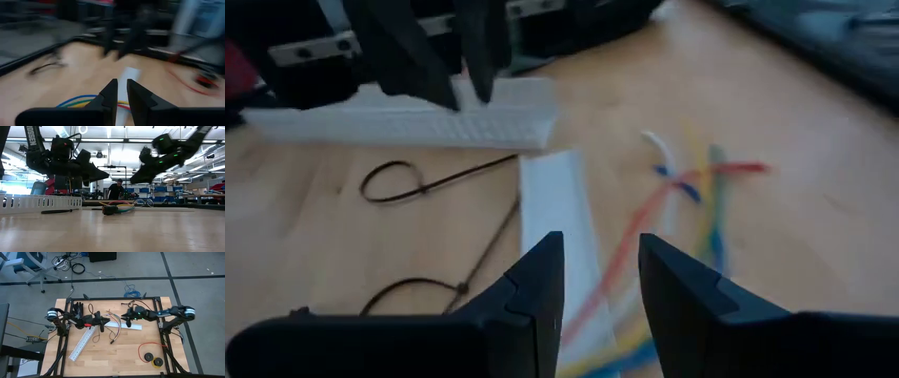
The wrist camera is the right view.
Input: left or right for the short white channel at x=561, y=204
Output: left
Input: how far ahead of the gripper tips is the short white channel at x=561, y=204 along its axis
Use cm. Digits only.
Output: 16.2
